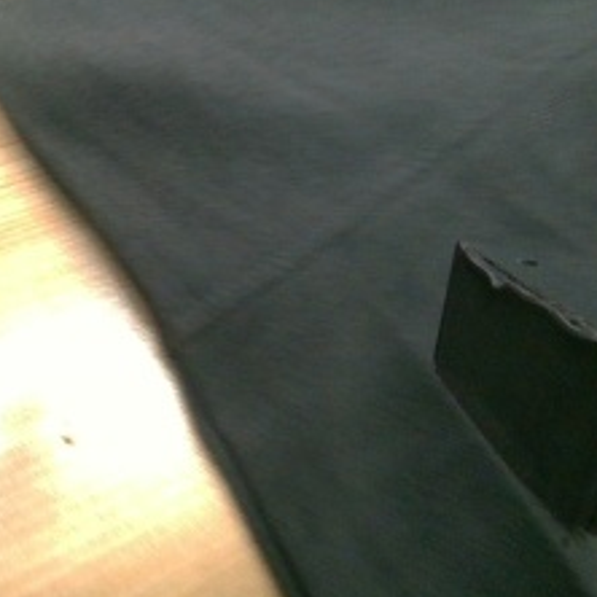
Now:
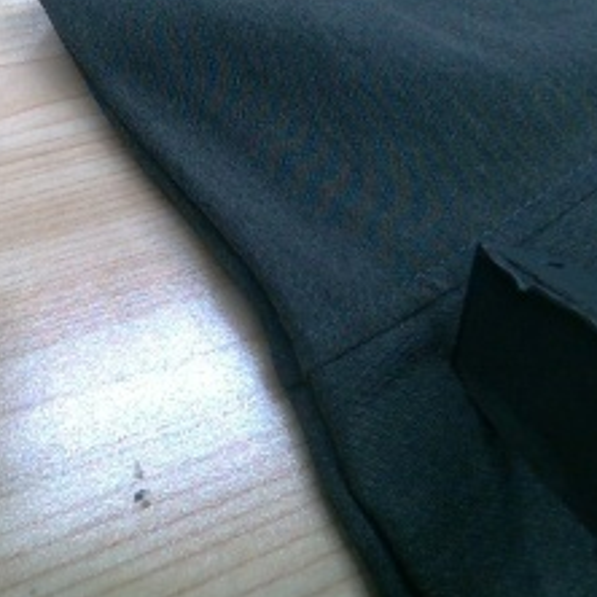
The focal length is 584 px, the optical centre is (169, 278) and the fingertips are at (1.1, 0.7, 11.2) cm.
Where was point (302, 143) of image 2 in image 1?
[181, 170]
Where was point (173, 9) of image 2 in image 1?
[78, 74]
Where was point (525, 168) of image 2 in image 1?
[346, 179]
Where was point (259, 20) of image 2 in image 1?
[145, 80]
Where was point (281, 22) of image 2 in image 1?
[161, 81]
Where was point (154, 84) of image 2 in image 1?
[67, 132]
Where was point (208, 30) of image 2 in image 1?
[105, 89]
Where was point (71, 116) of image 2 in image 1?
[7, 160]
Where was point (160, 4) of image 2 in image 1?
[68, 70]
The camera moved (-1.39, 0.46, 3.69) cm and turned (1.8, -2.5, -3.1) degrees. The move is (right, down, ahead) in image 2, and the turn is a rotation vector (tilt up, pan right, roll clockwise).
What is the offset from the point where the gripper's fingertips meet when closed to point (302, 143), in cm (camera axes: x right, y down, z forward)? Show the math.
Same point in image 1: (181, 170)
Lens distortion: small
Without the rotation = (181, 170) rotated by (-1.8, 2.5, 3.1) degrees = (212, 190)
Disparity in x = 212 - 302 = -90 px
Pixels from centre = 212 - 169 = 43 px
Depth = (focal length × move right - pixels from centre × move ahead) / disparity = (584 × (-1.39) - 43 × 3.69) / (-90) = (-811.76 - 158.67) / (-90) = -970.43 / (-90) = 10.8 cm
Right of the camera = (x - centre x) × depth / focal length = (302 - 169) × 10.8 / 584 = 2.5 cm
Down from the camera = (y - centre y) × depth / focal length = (143 - 278) × 10.8 / 584 = -2.5 cm
From the fingertips = (right, down, depth) - fingertips = (2.5, -2.5, 10.8) - (1.1, 0.7, 11.2) = (1.4, -3.2, -0.4) cm
Is that point where the fingertips would close? no
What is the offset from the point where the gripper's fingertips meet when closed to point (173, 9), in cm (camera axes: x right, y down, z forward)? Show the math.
Same point in image 1: (78, 74)
Lens distortion: small
Without the rotation = (78, 74) rotated by (-1.8, 2.5, 3.1) degrees = (115, 92)
Disparity in y = 92 - 9 = 83 px
Pixels from centre = 92 - 278 = -186 px
Depth = (focal length × move down - pixels from centre × move ahead) / disparity = (584 × 0.46 - (-186) × 3.69) / 83 = (268.64 - (-686.34)) / 83 = 954.98 / 83 = 11.5 cm
Right of the camera = (x - centre x) × depth / focal length = (173 - 169) × 11.5 / 584 = 0.1 cm
Down from the camera = (y - centre y) × depth / focal length = (9 - 278) × 11.5 / 584 = -5.3 cm
From the fingertips = (right, down, depth) - fingertips = (0.1, -5.3, 11.5) - (1.1, 0.7, 11.2) = (-1.0, -6.0, 0.3) cm
Is that point where the fingertips would close? no
